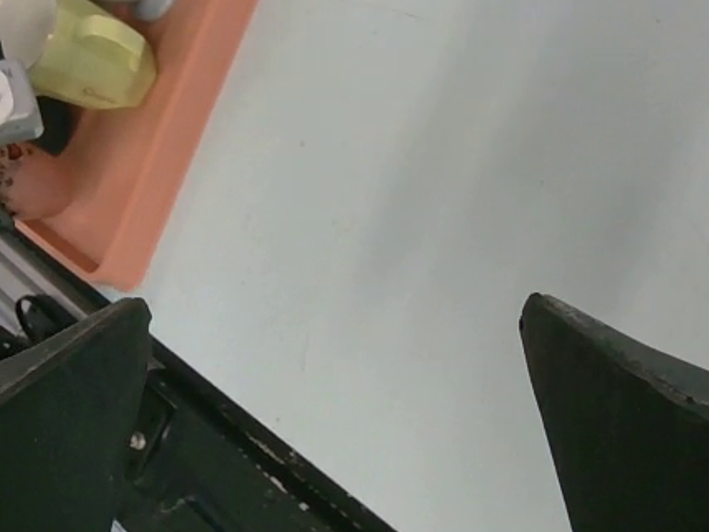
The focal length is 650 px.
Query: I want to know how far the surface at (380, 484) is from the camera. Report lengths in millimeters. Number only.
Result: 425
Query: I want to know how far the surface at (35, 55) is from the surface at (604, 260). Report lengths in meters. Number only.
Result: 0.406
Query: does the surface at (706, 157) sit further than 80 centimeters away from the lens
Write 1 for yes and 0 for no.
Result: 0
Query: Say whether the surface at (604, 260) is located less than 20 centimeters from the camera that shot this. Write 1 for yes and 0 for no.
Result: 0
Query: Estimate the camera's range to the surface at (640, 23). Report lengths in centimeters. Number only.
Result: 37.4
